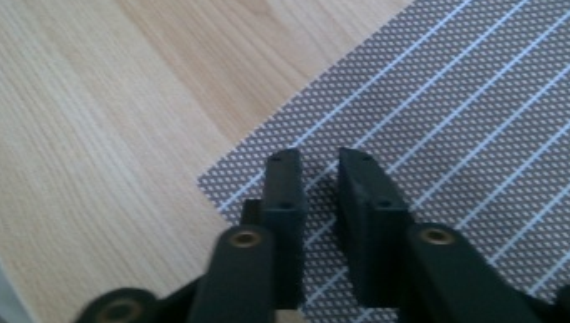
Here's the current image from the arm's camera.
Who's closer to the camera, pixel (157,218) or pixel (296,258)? pixel (296,258)
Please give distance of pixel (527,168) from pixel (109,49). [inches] 6
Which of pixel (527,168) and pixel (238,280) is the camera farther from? pixel (527,168)
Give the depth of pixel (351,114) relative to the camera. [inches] 5
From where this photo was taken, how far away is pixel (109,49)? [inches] 5
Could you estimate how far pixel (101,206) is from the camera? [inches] 5
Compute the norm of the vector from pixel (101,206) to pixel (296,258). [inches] 3
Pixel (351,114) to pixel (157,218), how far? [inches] 3
